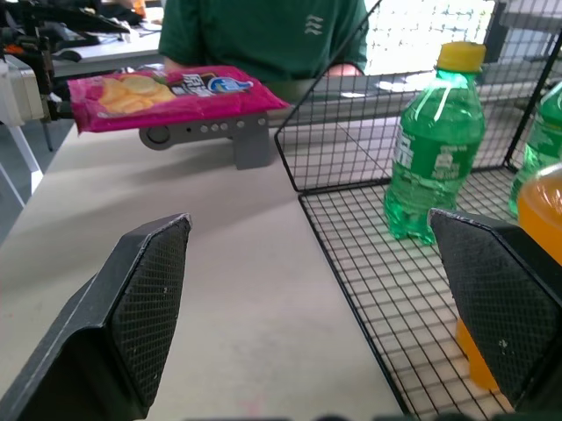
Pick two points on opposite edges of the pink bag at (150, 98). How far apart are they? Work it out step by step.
Real size ≈ 20.4 cm
Edges: (72, 106), (265, 87)
Size in pixels = √((265 − 72)² + (106 − 87)²) = 194 px
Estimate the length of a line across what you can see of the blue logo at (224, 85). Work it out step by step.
Real size ≈ 5.1 cm
Edges: (208, 85), (252, 85)
Size in pixels = 252 − 208 = 44 px
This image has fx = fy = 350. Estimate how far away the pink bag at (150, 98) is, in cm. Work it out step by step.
Distance from the camera = focal length × real size / size in pixels = 350 × 20.4 / 194 = 36.8 cm
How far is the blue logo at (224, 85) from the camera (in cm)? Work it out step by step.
Distance from the camera = focal length × real size / size in pixels = 350 × 5.1 / 44 = 40.6 cm
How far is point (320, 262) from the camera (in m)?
0.284
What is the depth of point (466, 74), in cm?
23.9
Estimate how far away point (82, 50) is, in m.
1.044
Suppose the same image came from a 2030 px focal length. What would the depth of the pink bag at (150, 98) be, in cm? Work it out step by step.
Distance from the camera = focal length × real size / size in pixels = 2030 × 20.4 / 194 = 213.5 cm
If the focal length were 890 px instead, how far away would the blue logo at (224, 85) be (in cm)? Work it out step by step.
Distance from the camera = focal length × real size / size in pixels = 890 × 5.1 / 44 = 103.2 cm
